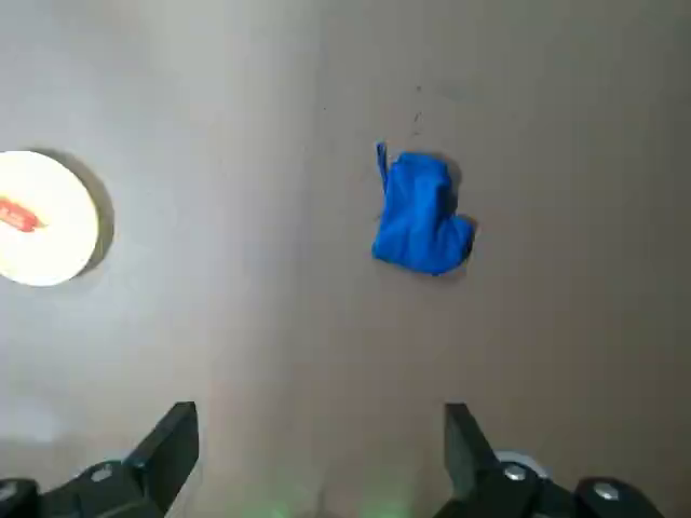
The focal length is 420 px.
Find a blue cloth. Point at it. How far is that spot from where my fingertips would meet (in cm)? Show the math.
Where the fingertips would meet: pixel (324, 407), depth: about 15.6 cm
Blue cloth: pixel (423, 237), depth: about 54.7 cm
Forward = object depth - fingertip depth = 54.7 - 15.6 = 39.1 cm
Right of the fingertips: about 10.9 cm
Down from the fingertips: about -8.5 cm
Total distance = sqrt(forward^2 + right^2 + down^2) = sqrt(39.1^2 + 10.9^2 + (-8.5)^2) = 41.5 cm
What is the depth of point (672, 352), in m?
0.59
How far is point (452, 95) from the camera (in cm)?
53.5
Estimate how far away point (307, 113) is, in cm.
54.6
